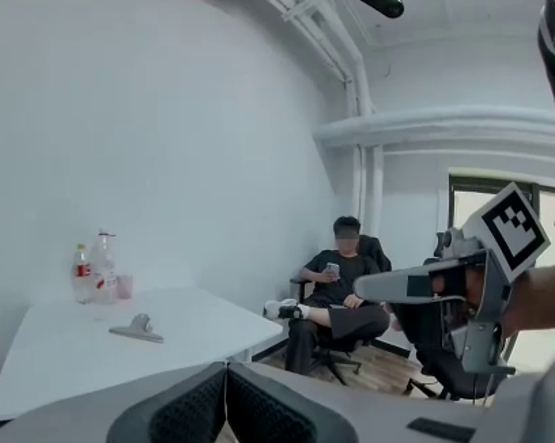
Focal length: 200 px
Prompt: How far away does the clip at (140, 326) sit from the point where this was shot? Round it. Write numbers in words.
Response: forty-five centimetres

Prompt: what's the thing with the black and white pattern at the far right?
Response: It's a square fiducial marker tag mounted on a hand-held gripper.

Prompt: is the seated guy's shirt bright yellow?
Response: No, his shirt is dark, close to black.

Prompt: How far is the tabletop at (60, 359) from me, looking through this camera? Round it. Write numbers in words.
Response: twenty-four centimetres

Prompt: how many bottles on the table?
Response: Two bottles.

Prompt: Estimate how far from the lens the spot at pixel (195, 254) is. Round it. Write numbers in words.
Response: one hundred two centimetres

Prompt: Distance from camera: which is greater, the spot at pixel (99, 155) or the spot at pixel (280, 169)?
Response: the spot at pixel (280, 169)

